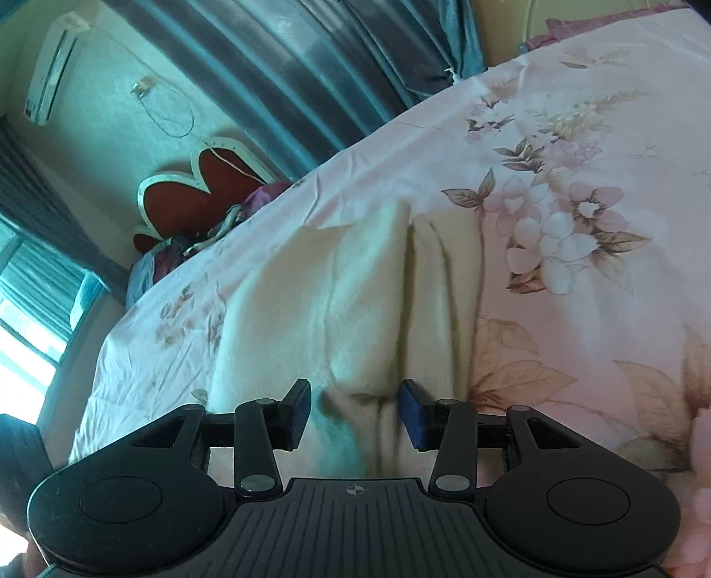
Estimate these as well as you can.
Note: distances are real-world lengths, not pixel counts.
The point at (322, 54) and the point at (383, 443) sit about 1490 millimetres from each other.
The difference in camera distance, the point at (565, 204) minus the point at (383, 443), is 37 millimetres.
Checking the point at (345, 169) against the point at (546, 275), the one with less depth is the point at (546, 275).
